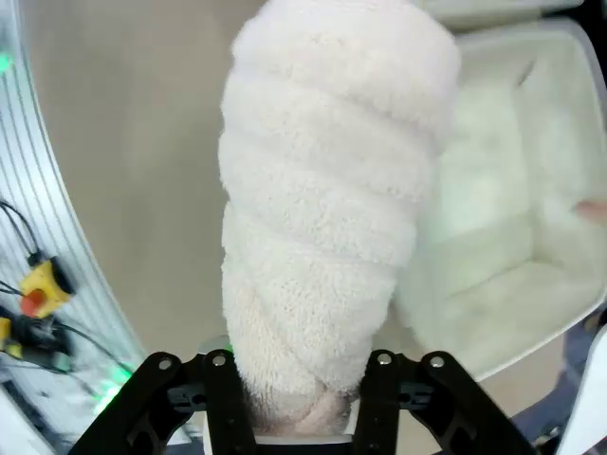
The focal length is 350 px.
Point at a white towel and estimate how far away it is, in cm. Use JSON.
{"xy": [340, 87], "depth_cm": 7.7}
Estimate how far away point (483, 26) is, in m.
0.30
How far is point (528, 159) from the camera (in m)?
0.33
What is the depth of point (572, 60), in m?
0.22
